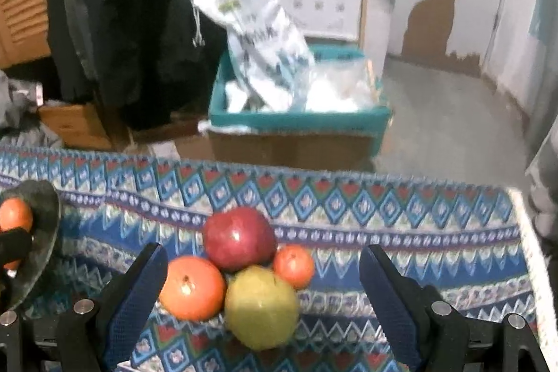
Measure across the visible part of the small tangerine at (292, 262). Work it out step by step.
Actual span ~ 4.4 cm
Endpoints: (276, 251), (312, 277)
Apparent span = sqrt((312 - 276)**2 + (277 - 251)**2) = 44 px
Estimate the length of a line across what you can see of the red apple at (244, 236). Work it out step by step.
Actual span ~ 7.0 cm
Endpoints: (203, 247), (273, 229)
Apparent span = sqrt((273 - 203)**2 + (247 - 229)**2) = 72 px
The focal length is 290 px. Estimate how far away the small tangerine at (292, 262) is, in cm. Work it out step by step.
Depth = focal length * actual span / apparent span = 290 * 4.4 / 44 = 29.0 cm
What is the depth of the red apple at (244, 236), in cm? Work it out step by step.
Depth = focal length * actual span / apparent span = 290 * 7.0 / 72 = 28.2 cm
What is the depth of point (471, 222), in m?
0.31
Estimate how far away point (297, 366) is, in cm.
23.6
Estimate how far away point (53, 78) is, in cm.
89.7
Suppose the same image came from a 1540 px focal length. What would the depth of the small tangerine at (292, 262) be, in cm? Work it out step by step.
Depth = focal length * actual span / apparent span = 1540 * 4.4 / 44 = 154.0 cm
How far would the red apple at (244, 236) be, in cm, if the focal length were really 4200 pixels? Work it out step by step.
Depth = focal length * actual span / apparent span = 4200 * 7.0 / 72 = 408.3 cm
